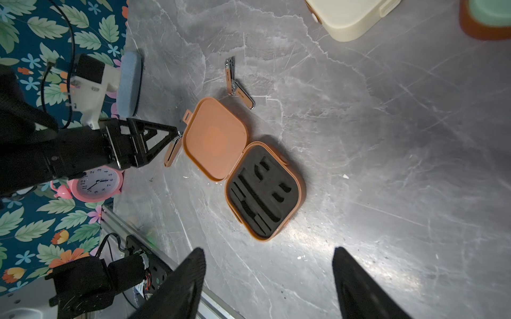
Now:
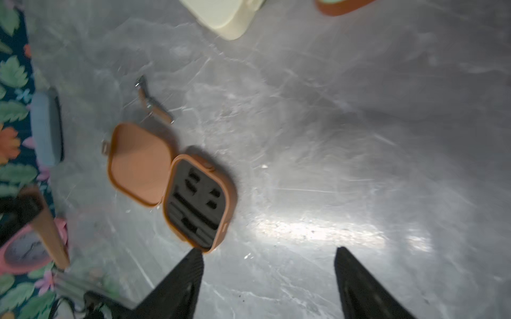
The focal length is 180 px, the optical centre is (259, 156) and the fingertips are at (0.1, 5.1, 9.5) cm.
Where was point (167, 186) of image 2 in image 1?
[236, 166]
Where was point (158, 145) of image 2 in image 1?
[237, 126]
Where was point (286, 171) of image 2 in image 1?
[371, 188]
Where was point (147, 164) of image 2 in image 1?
[218, 141]
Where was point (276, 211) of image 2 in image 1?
[348, 224]
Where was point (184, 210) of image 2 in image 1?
[246, 194]
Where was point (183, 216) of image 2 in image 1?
[243, 199]
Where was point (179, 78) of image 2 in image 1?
[271, 67]
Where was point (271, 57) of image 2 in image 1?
[386, 68]
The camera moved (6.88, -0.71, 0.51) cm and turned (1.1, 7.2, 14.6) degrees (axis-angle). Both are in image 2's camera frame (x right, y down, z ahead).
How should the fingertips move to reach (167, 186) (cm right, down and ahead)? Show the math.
Match in image 1: (236, 166)
Lens distortion: small
Corrected for the turn = (236, 166) rotated by (-1.1, -7.2, -14.6) degrees = (217, 178)
Parallax in x = 217 - 167 = 50 px
Pixels from centre = 217 - 259 = -42 px
Depth = (focal length × move right - pixels from centre × move ahead) / parallax = (180 × 6.88 - (-42) × 0.51) / 50 = (1238.4 - (-21.42)) / 50 = 1259.82 / 50 = 25.2 cm
Right of the camera ≈ -13.0 cm
Down from the camera ≈ 3.9 cm
Offset = (right, down, depth) - fingertips = (-13.0, 3.9, 25.2) - (0.1, 5.1, 9.5) = (-13.1, -1.2, 15.7) cm
Between the fingers? no
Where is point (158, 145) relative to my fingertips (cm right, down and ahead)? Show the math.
Match in image 1: (237, 126)
Lens distortion: small
Corrected for the turn = (237, 126) rotated by (-1.1, -7.2, -14.6) degrees = (207, 138)
Parallax in x = 207 - 158 = 49 px
Pixels from centre = 207 - 259 = -52 px
Depth = (focal length × move right - pixels from centre × move ahead) / parallax = (180 × 6.88 - (-52) × 0.51) / 49 = (1238.4 - (-26.52)) / 49 = 1264.92 / 49 = 25.8 cm
Right of the camera ≈ -14.6 cm
Down from the camera ≈ -1.5 cm
Offset = (right, down, depth) - fingertips = (-14.6, -1.5, 25.8) - (0.1, 5.1, 9.5) = (-14.7, -6.6, 16.3) cm
Between the fingers? no
